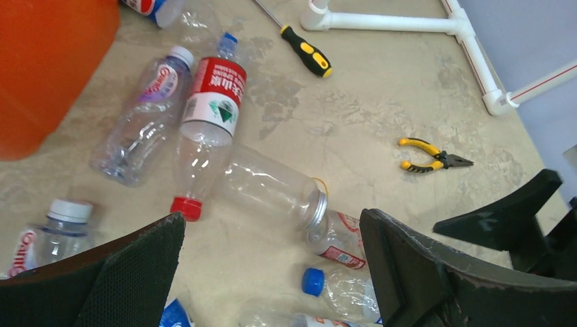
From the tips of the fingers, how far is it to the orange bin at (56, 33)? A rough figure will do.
12 inches
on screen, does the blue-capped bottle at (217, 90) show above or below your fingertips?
above
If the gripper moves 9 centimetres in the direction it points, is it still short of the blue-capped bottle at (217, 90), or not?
yes
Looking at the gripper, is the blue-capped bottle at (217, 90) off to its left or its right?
left
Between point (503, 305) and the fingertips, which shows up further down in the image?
point (503, 305)
